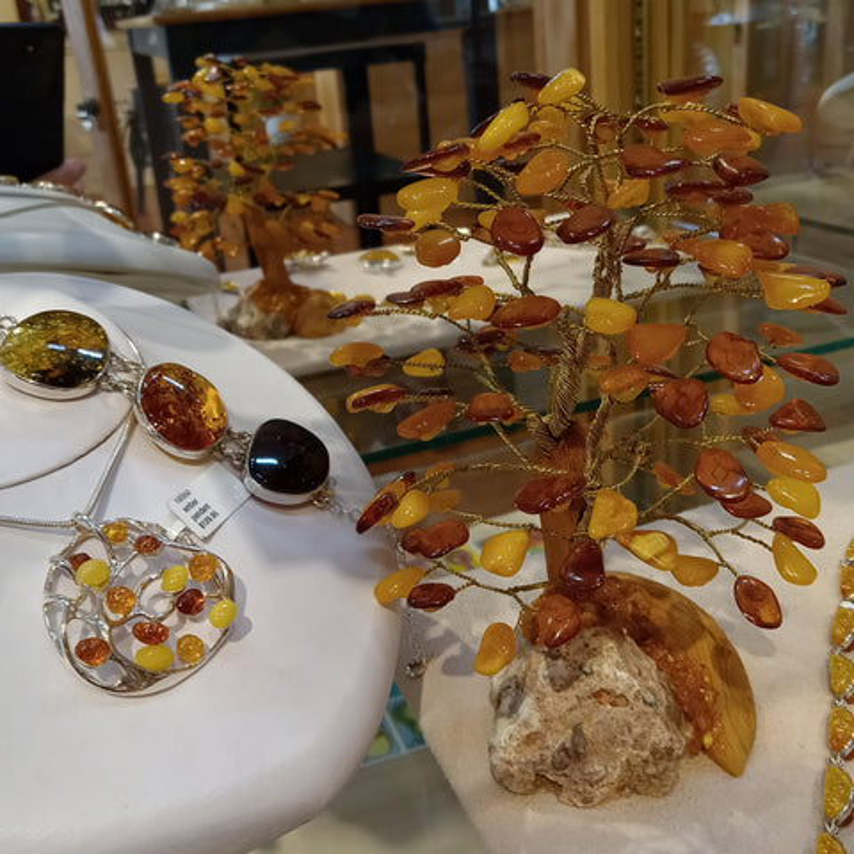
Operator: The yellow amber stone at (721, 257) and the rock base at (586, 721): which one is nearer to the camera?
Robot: the yellow amber stone
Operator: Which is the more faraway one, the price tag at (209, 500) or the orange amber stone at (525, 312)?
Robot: the price tag
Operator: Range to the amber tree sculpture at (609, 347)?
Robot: ~42.4 cm
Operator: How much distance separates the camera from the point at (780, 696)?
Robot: ~46.4 cm
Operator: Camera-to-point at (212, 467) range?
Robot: ~45.5 cm
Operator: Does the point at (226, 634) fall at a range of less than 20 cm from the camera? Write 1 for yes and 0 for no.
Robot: 0
